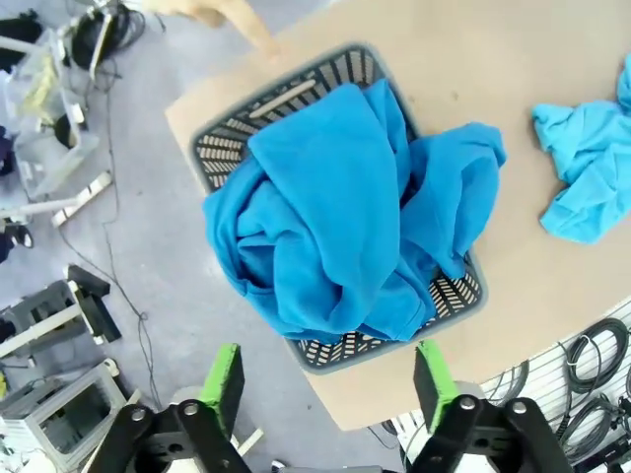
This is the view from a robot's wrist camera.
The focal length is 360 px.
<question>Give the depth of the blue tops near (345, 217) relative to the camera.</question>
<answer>Approx. 9.9 inches</answer>
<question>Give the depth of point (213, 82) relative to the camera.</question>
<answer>Approx. 18.2 inches</answer>
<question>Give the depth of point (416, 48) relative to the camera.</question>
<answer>Approx. 16.2 inches</answer>
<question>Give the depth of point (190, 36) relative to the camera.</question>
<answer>Approx. 50.9 inches</answer>
